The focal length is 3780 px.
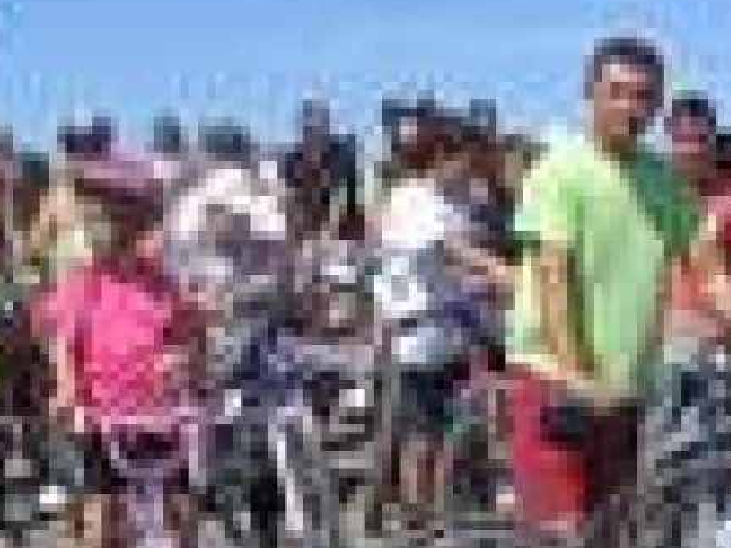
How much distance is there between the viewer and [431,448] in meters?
15.6

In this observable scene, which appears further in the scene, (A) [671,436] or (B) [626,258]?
(A) [671,436]

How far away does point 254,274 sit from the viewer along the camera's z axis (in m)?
17.0

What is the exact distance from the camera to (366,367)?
15821mm

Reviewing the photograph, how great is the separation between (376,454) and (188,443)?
9.34 feet

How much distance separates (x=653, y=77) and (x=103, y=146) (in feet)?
28.6

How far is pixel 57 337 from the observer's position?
508 inches

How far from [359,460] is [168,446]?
266 centimetres

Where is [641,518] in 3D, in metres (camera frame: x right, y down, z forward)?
(0.79, 0.70, 10.88)

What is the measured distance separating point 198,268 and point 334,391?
1.45 meters

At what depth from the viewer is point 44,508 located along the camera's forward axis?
1537 centimetres

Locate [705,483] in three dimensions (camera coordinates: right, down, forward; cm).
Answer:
(97, 60, 1085)

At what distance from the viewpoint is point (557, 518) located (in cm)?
1123

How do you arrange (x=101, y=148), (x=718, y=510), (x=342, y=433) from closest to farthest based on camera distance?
(x=718, y=510) < (x=342, y=433) < (x=101, y=148)

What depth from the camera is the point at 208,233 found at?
1716 centimetres

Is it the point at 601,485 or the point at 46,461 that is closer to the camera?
the point at 601,485

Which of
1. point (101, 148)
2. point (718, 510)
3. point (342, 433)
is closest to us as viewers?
point (718, 510)

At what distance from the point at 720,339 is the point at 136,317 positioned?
2549 millimetres

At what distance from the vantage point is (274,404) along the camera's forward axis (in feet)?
46.5

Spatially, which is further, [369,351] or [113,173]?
[369,351]

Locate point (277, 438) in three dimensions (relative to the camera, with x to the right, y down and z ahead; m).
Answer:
(-0.32, 0.61, 13.95)

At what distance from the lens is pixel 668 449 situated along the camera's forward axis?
11840 mm

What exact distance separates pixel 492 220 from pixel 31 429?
221 centimetres
